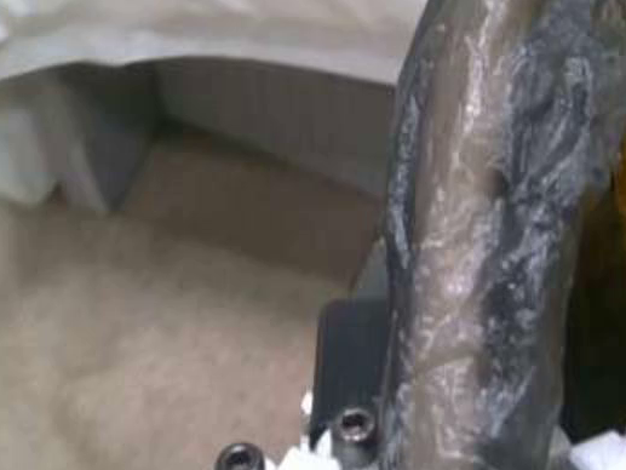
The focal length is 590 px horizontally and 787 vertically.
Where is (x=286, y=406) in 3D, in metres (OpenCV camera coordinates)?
(-0.027, 0.134, 0.615)

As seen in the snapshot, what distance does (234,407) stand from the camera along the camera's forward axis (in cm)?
62.0

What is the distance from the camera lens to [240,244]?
2.387ft

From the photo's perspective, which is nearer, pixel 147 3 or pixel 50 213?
pixel 147 3

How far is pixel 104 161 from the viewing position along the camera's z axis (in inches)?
29.23

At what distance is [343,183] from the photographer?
0.76 meters

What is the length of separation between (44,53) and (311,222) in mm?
324

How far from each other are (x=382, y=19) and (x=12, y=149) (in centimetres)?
46.5

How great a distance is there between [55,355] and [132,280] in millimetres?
103

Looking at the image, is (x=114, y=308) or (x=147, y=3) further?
(x=114, y=308)

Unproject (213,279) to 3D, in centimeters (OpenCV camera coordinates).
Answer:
(-11.5, 3.9, 70.5)

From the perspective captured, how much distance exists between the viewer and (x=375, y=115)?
676 millimetres

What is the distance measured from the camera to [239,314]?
67.7 centimetres

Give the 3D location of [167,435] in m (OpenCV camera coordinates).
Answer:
(-0.147, 0.154, 0.608)

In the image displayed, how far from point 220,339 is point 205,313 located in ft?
0.11

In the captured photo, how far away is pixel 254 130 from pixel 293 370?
0.27 metres

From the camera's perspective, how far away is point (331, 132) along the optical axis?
72.8cm

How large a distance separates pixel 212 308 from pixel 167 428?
117 millimetres

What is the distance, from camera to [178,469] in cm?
59.0

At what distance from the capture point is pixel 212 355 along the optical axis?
652 millimetres
